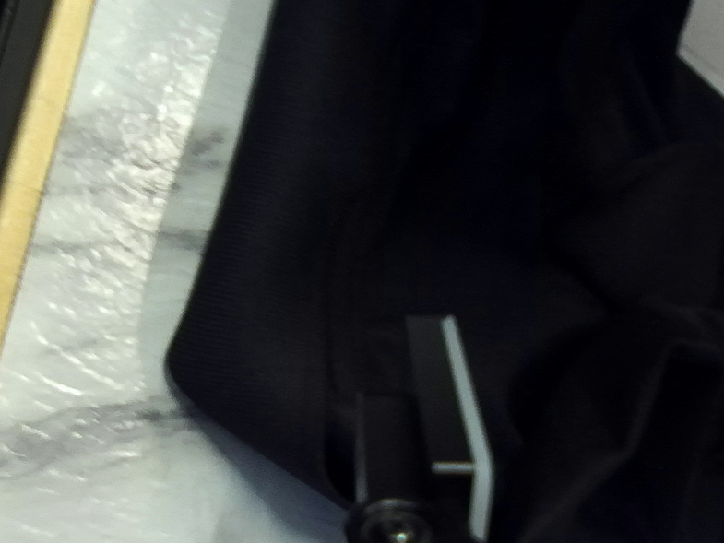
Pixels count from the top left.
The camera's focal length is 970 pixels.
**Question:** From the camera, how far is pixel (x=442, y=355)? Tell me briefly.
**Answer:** 13.2 cm, roughly.

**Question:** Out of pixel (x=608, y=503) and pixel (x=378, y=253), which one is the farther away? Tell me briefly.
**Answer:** Pixel (x=608, y=503) lies farther out.

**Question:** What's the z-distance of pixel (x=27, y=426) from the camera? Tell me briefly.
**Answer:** Depth: 21.0 cm.

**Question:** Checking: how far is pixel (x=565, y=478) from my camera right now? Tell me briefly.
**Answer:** 23.0 cm.

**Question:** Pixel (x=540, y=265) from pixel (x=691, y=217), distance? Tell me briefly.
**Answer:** They're about 7.2 cm apart.

